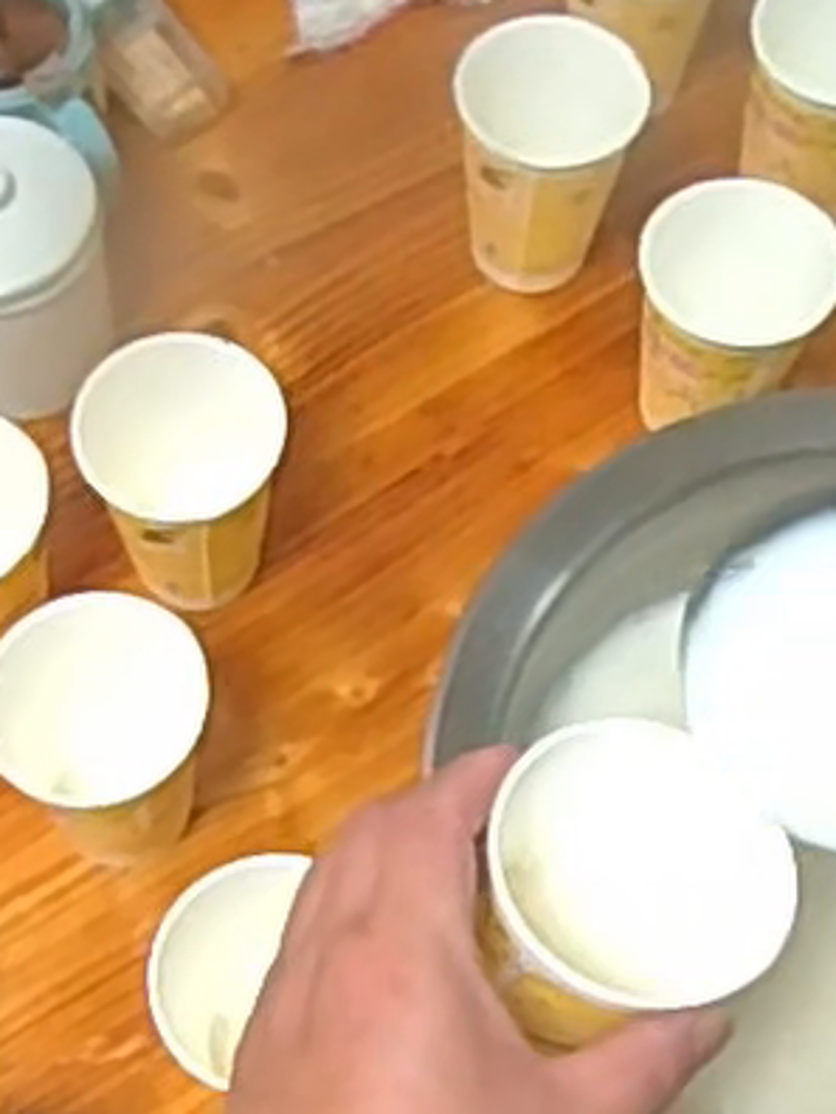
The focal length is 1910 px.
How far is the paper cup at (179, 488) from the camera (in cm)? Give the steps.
Edge pixels: (184, 331), (184, 612)
Physical size ≈ 11.0 cm
Size in the image = 612 − 331 = 281 px
Distance from the camera = focal length × physical size / size in the image = 1910 × 11.0 / 281 = 74.8 cm
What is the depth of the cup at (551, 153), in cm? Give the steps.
Edge pixels: (550, 13), (550, 290)
Physical size ≈ 11.9 cm
Size in the image = 290 − 13 = 277 px
Distance from the camera = focal length × physical size / size in the image = 1910 × 11.9 / 277 = 82.1 cm
